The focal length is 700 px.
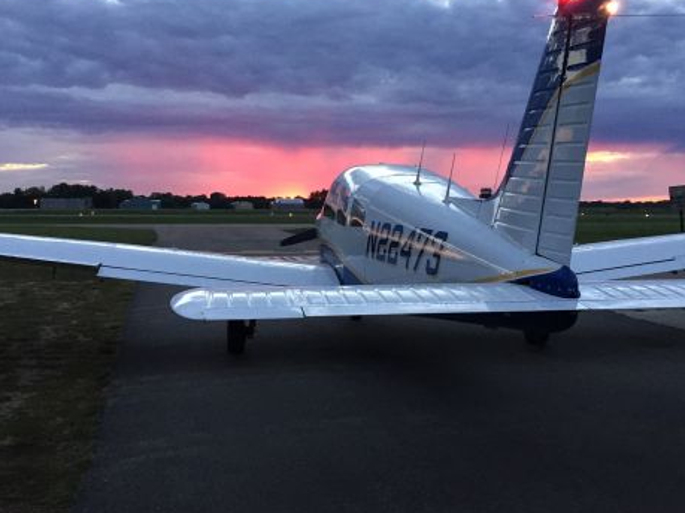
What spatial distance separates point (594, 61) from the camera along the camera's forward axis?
272 inches

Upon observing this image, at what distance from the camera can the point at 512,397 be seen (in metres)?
7.49

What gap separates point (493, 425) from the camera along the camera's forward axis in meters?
6.54

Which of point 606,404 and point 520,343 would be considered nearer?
point 606,404

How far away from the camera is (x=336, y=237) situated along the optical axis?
12.0 meters

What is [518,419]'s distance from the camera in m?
6.71

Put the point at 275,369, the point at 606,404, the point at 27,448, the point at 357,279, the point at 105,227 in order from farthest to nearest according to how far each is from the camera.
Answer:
the point at 105,227 > the point at 357,279 > the point at 275,369 > the point at 606,404 > the point at 27,448

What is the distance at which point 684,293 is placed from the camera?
7.36 metres

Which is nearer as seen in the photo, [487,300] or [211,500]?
[211,500]

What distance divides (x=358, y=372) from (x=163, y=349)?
316 centimetres

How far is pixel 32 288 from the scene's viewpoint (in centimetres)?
1755

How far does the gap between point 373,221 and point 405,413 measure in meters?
4.06

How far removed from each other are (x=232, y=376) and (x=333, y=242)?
13.7 feet

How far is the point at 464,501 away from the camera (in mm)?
4831

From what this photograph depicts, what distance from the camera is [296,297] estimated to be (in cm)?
691

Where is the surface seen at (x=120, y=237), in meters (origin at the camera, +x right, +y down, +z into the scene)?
(-11.59, -0.98, 36.61)

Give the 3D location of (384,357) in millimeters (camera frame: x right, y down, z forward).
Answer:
(580, 1394, 9692)

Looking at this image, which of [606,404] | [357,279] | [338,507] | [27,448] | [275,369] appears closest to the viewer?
[338,507]

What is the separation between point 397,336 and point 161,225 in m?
46.7

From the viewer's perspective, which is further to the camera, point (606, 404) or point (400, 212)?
point (400, 212)

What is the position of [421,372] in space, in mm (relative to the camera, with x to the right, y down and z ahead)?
(991, 1447, 8755)

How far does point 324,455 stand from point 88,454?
1.93 metres

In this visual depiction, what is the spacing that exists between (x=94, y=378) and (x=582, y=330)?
303 inches
